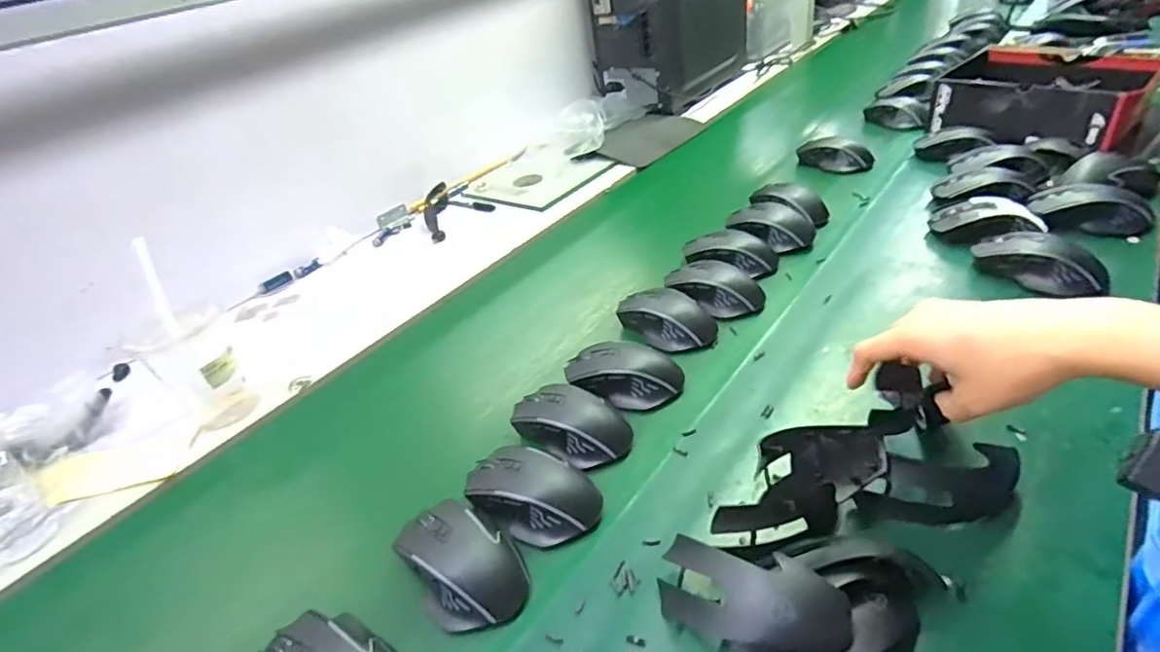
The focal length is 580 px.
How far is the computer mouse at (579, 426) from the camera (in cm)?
53.4
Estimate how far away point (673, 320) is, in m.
0.63
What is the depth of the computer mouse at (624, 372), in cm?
58.1
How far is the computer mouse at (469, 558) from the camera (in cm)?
43.6
